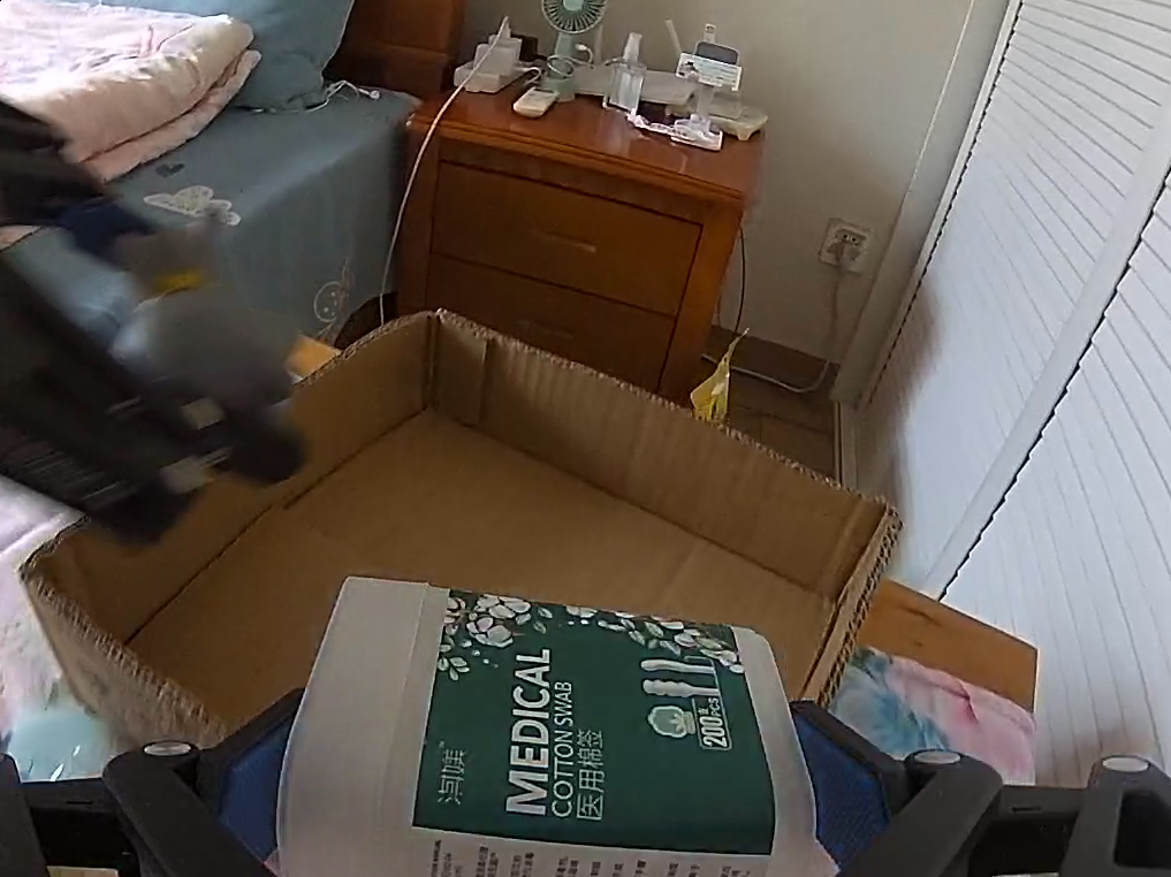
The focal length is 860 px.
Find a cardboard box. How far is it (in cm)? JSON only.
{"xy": [466, 455], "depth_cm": 43.7}
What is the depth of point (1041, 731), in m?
0.528
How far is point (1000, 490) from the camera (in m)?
0.724
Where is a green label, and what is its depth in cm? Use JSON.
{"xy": [569, 725], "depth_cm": 11.9}
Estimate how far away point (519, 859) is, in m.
0.103
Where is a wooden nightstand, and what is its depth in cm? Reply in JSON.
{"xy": [575, 231], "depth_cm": 113.4}
